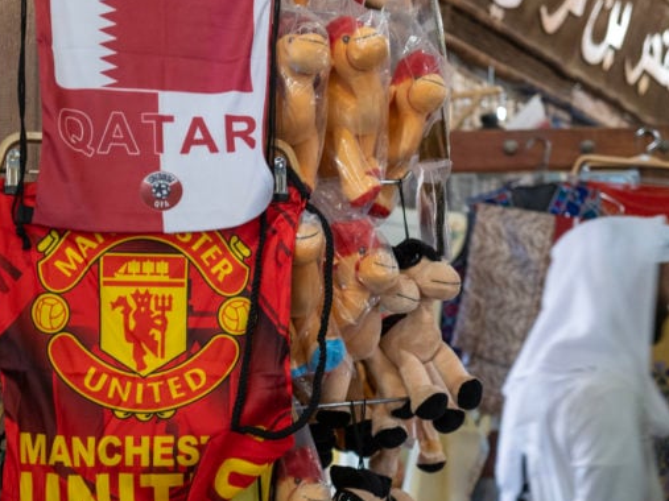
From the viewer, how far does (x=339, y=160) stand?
51.6 inches

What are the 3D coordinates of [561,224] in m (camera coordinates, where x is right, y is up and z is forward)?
(0.66, 0.08, 2.81)

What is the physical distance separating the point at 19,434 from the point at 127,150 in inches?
14.4

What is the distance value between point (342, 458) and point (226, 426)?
1.15 m

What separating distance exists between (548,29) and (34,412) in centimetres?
333

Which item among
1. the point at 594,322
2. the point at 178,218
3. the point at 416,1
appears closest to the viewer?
the point at 178,218

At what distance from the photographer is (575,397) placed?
2194 millimetres

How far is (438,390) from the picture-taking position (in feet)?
4.47

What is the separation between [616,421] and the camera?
2.15m

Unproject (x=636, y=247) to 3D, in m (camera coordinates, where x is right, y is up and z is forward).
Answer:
(0.77, 0.01, 2.45)

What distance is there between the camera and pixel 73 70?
3.97ft

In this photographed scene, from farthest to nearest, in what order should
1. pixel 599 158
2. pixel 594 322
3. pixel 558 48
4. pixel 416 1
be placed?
pixel 558 48, pixel 599 158, pixel 594 322, pixel 416 1

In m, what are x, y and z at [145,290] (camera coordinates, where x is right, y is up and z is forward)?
(-0.23, -0.05, 1.21)

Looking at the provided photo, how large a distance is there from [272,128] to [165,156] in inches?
5.3

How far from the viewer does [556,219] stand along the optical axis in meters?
2.82

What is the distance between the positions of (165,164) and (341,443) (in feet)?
1.75

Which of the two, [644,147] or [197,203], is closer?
[197,203]

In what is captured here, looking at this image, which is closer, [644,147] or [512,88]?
[644,147]

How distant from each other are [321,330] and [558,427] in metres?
1.19

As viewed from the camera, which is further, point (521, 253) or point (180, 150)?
point (521, 253)

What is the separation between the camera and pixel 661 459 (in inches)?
106

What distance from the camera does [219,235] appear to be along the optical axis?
1.23m

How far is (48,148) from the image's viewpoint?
1210mm
